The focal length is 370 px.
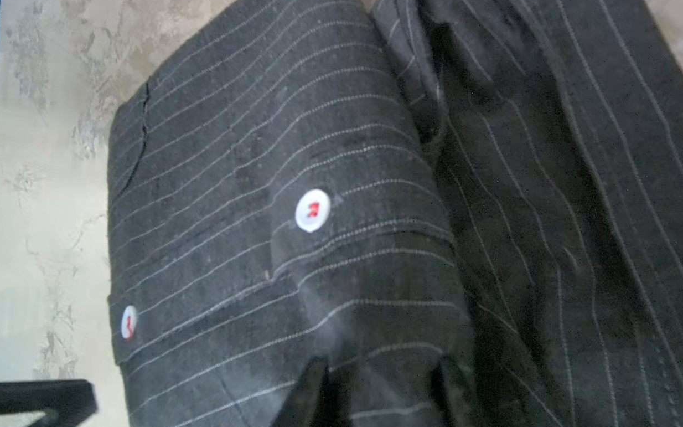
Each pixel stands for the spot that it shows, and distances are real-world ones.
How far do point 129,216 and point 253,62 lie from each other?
9.7cm

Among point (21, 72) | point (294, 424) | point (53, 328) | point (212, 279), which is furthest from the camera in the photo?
point (21, 72)

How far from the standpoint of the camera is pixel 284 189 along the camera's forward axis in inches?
4.85

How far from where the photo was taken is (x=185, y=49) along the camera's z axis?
7.63 inches

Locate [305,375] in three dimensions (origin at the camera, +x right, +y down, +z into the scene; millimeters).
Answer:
(-7, 33, 90)

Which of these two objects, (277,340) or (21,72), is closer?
(277,340)

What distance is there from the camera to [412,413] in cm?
8.3

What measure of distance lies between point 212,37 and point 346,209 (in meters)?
0.128

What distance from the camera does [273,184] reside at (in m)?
0.131

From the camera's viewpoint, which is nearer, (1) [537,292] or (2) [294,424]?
(2) [294,424]

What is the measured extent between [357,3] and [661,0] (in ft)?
0.349

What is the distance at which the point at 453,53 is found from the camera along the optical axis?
0.135m

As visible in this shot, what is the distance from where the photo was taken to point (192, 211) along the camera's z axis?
0.165m

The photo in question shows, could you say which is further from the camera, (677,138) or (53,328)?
(53,328)

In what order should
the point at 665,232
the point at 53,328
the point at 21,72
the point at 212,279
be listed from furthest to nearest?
the point at 21,72, the point at 53,328, the point at 212,279, the point at 665,232

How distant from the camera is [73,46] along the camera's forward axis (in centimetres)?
35.8

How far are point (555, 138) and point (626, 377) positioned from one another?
0.073 m

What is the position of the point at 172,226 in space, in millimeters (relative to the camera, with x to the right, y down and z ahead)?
(-71, 4, 171)

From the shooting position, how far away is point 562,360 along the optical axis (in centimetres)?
11.5

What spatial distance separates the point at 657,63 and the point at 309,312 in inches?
5.06

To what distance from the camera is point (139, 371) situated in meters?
0.165

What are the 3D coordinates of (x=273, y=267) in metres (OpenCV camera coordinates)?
(-0.021, 0.015, 0.126)

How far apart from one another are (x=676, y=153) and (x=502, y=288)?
2.60 inches
